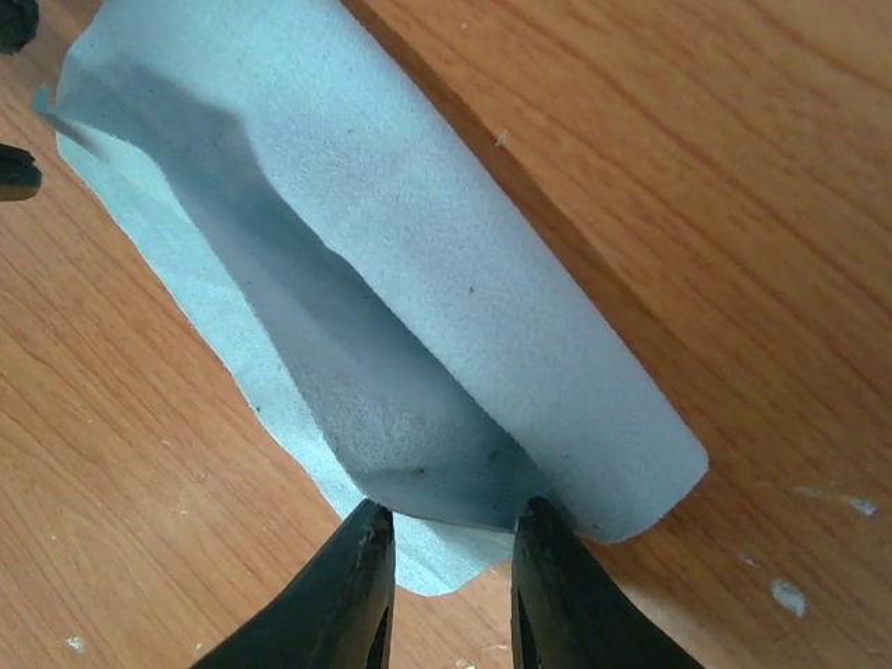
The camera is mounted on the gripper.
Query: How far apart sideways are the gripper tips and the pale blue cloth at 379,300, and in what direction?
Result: Left: 1.3 cm.
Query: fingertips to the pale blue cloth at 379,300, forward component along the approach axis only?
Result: Approx. 1.6 cm.
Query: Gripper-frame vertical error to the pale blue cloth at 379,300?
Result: Up: 3.4 cm.
